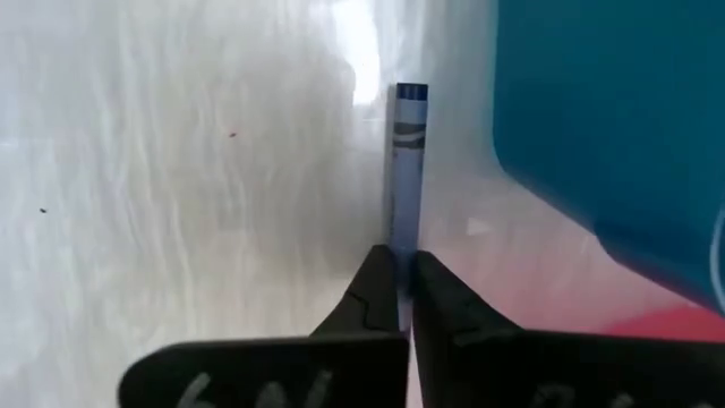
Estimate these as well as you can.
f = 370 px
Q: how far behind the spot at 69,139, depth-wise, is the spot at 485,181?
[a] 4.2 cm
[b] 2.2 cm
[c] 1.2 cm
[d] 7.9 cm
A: b
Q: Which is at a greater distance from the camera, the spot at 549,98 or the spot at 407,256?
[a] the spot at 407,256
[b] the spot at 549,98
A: a
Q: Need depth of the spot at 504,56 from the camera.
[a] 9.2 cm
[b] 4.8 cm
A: a
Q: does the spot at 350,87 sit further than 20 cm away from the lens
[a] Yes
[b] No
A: b
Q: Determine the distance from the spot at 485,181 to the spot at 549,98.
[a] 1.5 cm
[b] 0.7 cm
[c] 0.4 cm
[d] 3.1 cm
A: d
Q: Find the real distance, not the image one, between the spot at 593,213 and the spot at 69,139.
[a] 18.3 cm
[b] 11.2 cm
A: b
